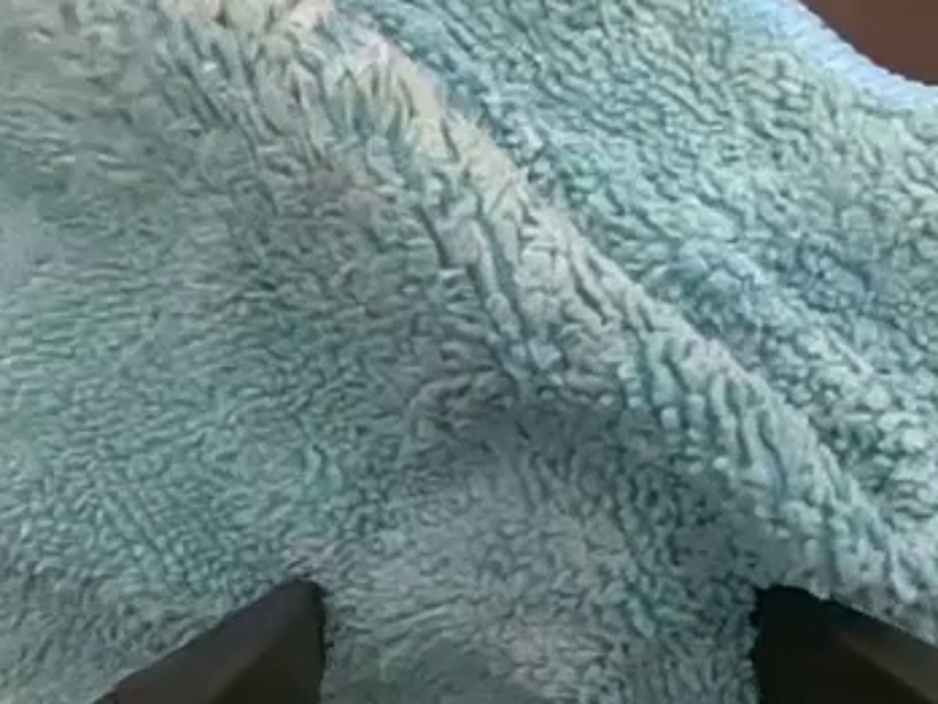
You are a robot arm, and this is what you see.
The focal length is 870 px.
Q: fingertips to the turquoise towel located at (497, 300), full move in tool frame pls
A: Left: 0.7 cm, up: 3.9 cm, forward: 0.1 cm.
